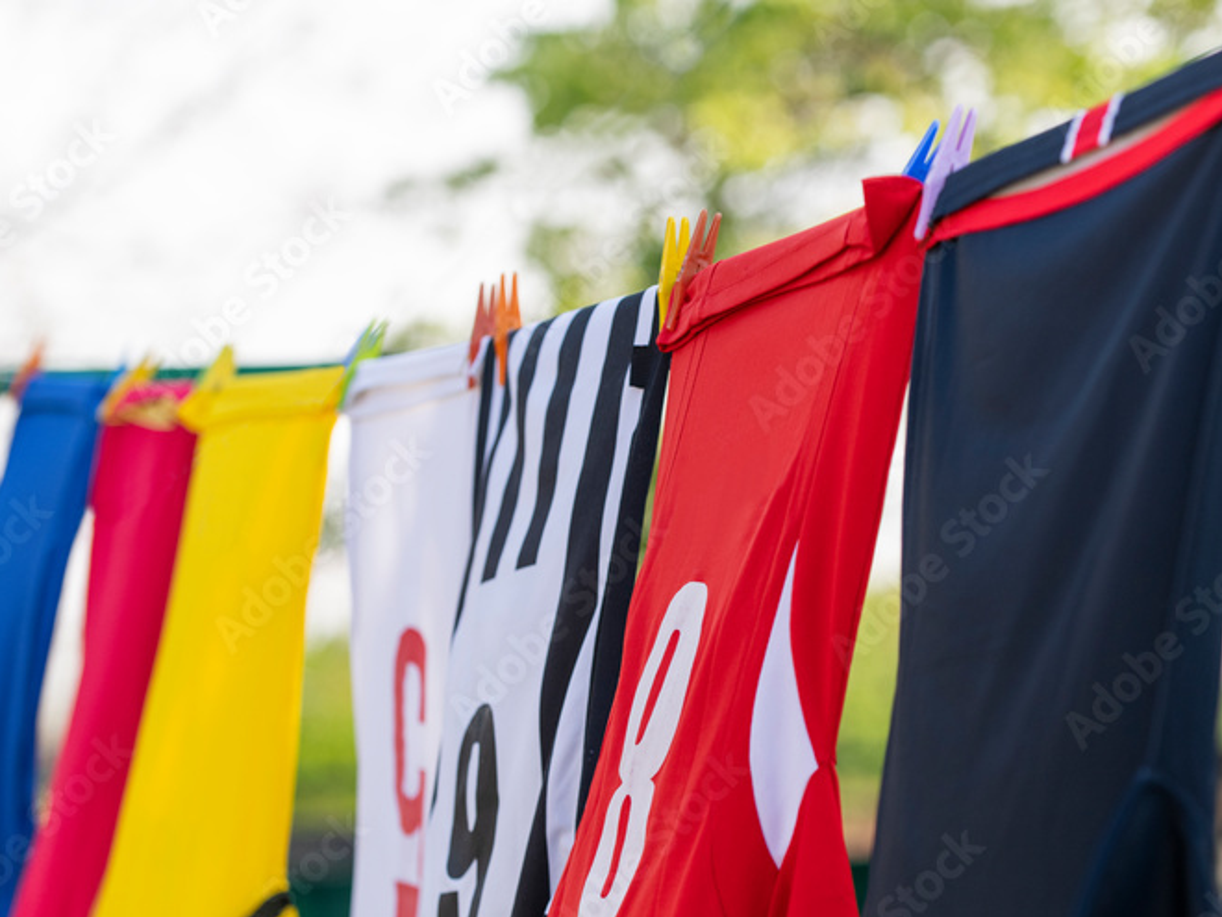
Across, is the red clothespin seen at <695, 262> bigger than 0.029 m?
Nope.
How long is the red clothespin seen at <695, 262> in reality in m?
close to 0.08 m
Taking depth into account, what's the distance between the yellow shirt seen at <219, 808> and the hanging laundry seen at <526, 684> in m?
Around 0.37 m, point to point.
What's the depth to the red clothespin seen at <695, 262> in m?
About 1.45 m from the camera.
What's the depth of the hanging laundry seen at <526, 684> in this frame in m?
That's 1.48 m.
